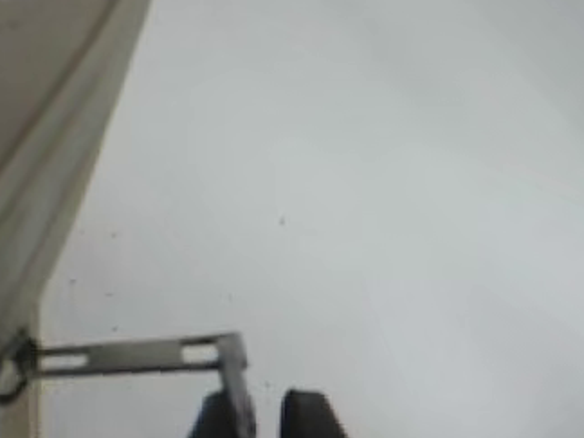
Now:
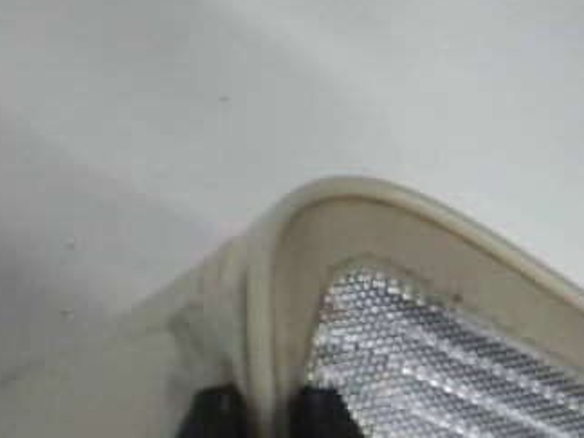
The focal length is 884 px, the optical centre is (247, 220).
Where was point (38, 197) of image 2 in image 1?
out of view
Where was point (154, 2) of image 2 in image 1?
out of view
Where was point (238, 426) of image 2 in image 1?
on the gripper
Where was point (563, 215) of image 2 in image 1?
[333, 61]
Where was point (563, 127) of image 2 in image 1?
out of view
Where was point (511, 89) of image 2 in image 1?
out of view
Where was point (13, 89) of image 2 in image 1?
out of view
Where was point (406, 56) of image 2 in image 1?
out of view
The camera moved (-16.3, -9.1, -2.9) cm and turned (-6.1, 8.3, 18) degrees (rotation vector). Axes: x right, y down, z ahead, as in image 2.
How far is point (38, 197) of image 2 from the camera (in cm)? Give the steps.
In image 1: out of view, so can't triangulate
Depth by eye ≈ 26.1 cm
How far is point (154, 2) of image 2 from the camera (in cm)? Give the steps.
In image 1: out of view, so can't triangulate
Depth by eye ≈ 29.9 cm
